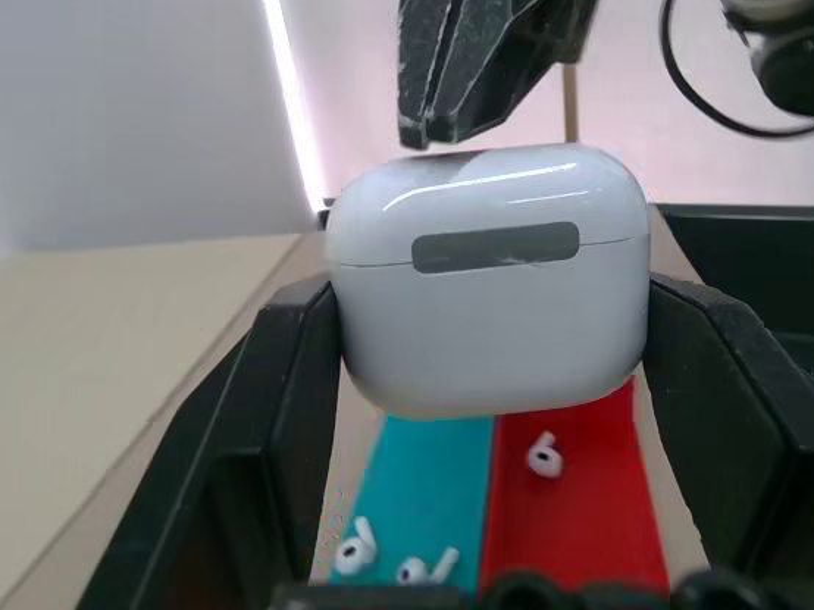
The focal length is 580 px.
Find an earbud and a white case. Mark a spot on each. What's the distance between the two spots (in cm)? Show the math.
Earbud: at (544, 459), depth ≈ 30.8 cm
White case: at (491, 271), depth ≈ 8.8 cm
Offset in the image plane ≈ 11.6 cm
Depth offset = 30.8 − 8.8 = 22.0 cm
Total distance = √(offset in the image plane² + depth offset²) = √(11.6² + 22.0²) = 24.9 cm
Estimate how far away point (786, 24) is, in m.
0.221
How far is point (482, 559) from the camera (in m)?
0.253
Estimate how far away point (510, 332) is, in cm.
8.9
